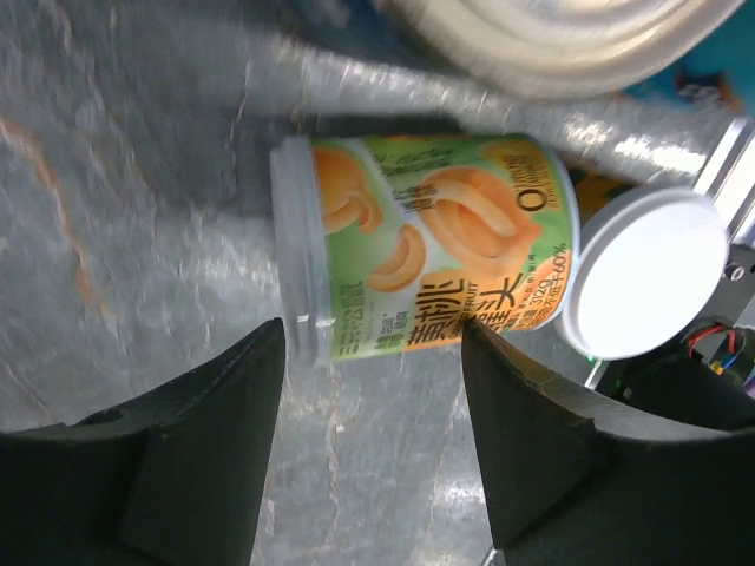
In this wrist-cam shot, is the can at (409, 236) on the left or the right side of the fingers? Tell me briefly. That's right.
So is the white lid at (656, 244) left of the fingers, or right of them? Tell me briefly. Right.
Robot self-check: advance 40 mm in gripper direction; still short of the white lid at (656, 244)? No
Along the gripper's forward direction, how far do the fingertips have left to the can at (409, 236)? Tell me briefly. Around 8 mm to go.
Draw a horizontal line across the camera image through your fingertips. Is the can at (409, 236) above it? Yes.
